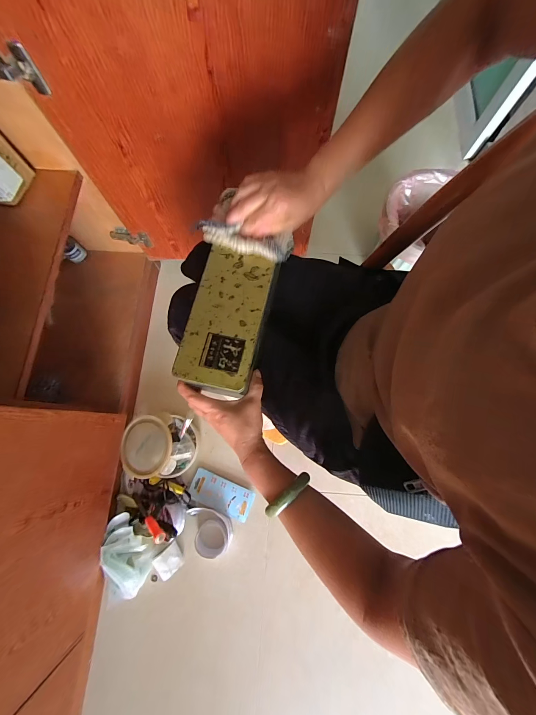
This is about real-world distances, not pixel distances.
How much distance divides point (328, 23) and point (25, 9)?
0.397 metres

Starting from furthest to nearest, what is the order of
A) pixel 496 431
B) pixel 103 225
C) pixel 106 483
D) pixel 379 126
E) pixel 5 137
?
1. pixel 103 225
2. pixel 106 483
3. pixel 5 137
4. pixel 379 126
5. pixel 496 431

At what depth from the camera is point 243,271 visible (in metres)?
0.380

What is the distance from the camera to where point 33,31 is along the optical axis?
1.234ft

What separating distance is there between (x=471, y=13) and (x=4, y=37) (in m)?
0.579

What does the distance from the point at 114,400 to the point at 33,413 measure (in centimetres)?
36.6

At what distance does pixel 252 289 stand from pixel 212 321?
6.9cm

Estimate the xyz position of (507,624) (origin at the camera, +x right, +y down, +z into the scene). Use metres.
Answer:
(0.113, 0.126, 0.130)

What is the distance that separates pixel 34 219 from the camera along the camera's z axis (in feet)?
1.955

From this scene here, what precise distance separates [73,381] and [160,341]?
0.883 feet

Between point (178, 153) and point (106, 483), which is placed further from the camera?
point (106, 483)

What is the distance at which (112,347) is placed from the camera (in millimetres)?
897

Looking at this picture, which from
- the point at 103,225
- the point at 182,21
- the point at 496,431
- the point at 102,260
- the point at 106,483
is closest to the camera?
the point at 496,431

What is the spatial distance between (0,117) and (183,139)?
1.081ft

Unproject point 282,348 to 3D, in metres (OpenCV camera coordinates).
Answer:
(0.023, -0.014, 0.456)

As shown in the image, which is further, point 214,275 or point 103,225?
point 103,225

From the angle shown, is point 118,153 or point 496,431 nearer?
point 496,431

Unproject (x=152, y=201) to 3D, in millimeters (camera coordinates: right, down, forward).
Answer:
(-280, -378, 668)

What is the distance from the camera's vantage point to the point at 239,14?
0.368m

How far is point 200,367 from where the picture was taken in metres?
0.343

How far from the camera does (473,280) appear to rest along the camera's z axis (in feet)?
0.612

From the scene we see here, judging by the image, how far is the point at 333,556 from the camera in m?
0.286

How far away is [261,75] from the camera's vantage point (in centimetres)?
43.3
